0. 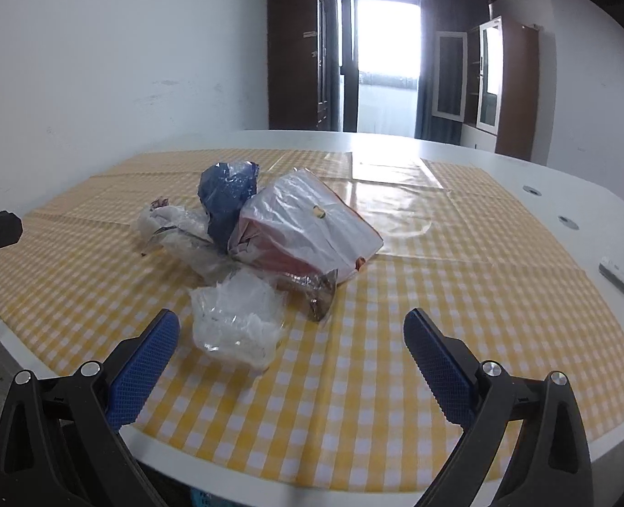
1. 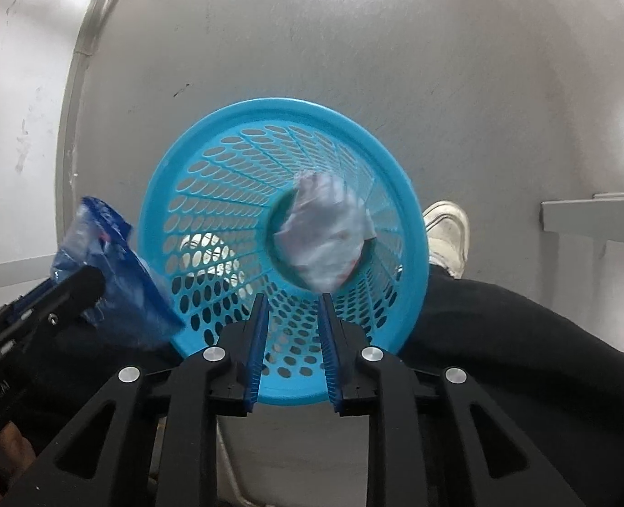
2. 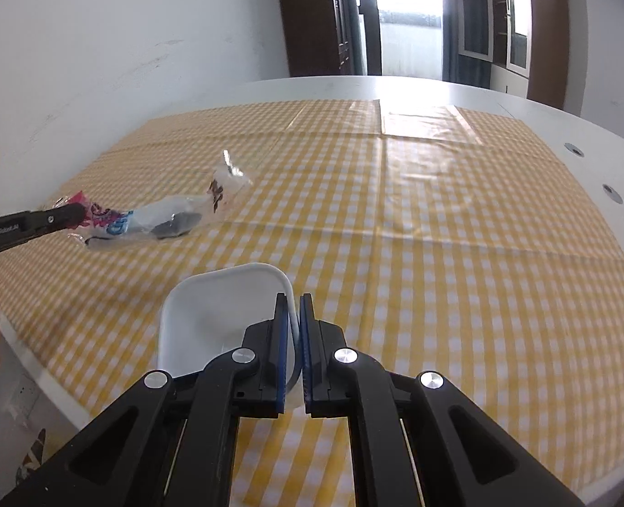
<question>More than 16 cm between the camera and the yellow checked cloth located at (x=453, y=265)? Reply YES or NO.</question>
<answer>YES</answer>
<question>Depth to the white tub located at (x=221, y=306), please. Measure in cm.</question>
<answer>12.3 cm</answer>
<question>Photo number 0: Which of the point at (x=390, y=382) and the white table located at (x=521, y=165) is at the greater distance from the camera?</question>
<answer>The white table located at (x=521, y=165)</answer>
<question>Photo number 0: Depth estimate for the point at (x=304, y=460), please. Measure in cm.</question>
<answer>14.1 cm</answer>
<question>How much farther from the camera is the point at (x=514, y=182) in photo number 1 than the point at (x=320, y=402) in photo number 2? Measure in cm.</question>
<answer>29.6 cm</answer>
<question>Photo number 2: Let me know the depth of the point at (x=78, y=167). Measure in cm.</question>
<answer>59.2 cm</answer>
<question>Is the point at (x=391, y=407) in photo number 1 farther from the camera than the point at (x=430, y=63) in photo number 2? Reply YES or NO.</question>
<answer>NO</answer>
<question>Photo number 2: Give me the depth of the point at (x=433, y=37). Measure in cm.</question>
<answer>229.0 cm</answer>
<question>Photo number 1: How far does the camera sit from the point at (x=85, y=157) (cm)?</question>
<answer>57.1 cm</answer>
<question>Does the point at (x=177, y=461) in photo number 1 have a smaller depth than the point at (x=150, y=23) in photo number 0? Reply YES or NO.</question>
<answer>YES</answer>
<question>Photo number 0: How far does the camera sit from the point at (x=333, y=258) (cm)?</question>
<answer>27.4 cm</answer>
